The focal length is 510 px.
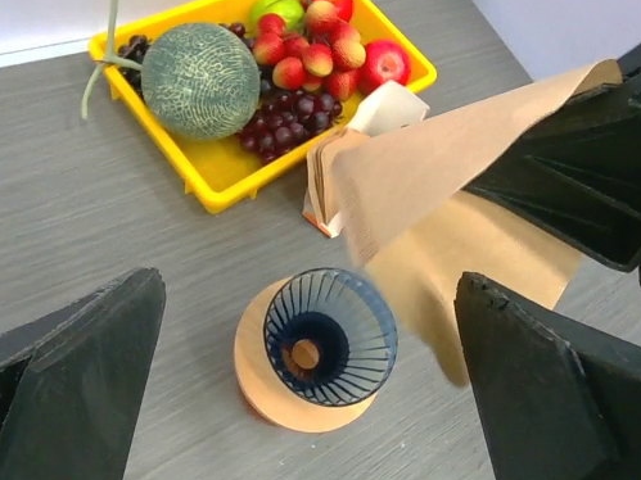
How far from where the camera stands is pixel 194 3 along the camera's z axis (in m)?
0.610

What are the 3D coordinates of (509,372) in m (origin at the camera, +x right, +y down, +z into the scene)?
(0.041, 0.029, 0.111)

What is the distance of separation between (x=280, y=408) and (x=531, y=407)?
0.291 meters

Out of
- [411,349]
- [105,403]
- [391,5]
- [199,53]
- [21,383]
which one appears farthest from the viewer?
[391,5]

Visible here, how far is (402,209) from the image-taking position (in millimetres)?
154

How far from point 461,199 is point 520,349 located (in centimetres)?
9.7

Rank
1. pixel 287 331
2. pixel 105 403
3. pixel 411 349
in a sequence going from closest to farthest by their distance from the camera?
pixel 105 403
pixel 287 331
pixel 411 349

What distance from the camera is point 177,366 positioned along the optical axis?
49.5 centimetres

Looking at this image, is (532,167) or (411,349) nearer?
(532,167)

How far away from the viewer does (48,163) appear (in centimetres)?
54.1

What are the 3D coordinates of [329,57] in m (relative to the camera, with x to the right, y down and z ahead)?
(0.010, -0.212, 0.576)

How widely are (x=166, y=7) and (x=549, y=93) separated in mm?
626

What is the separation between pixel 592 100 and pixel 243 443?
0.432m

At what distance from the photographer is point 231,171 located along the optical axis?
0.594 m

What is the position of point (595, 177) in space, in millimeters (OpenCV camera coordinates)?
(96, -22, 174)

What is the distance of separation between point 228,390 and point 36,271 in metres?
0.222

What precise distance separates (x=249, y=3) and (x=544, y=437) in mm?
674

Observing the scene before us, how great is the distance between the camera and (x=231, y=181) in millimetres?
589

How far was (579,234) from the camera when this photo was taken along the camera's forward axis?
186 millimetres

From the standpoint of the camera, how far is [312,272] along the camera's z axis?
1.195 ft

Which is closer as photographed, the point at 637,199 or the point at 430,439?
the point at 637,199

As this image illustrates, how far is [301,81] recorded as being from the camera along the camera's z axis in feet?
1.930

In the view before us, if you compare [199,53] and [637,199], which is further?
[199,53]
